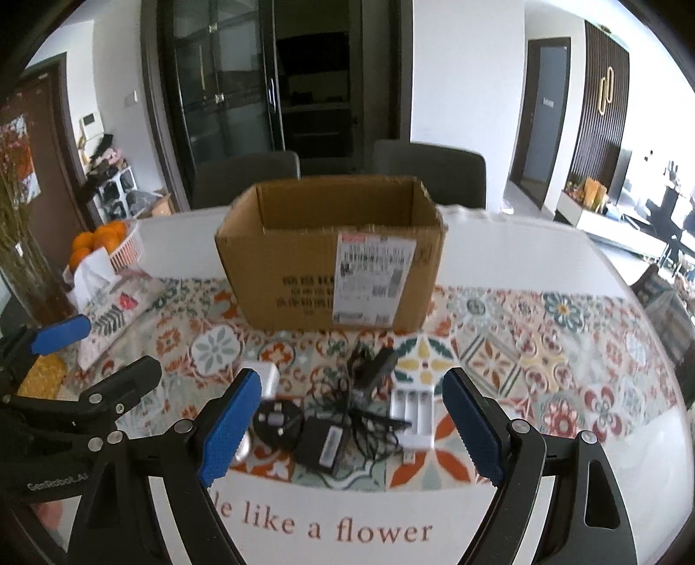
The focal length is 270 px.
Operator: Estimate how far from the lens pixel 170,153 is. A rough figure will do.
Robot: 130 centimetres
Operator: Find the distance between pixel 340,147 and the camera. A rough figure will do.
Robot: 277 centimetres
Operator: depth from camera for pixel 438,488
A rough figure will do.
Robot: 21 centimetres
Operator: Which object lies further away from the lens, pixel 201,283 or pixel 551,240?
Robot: Pixel 551,240
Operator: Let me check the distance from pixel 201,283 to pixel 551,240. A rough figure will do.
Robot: 78 centimetres
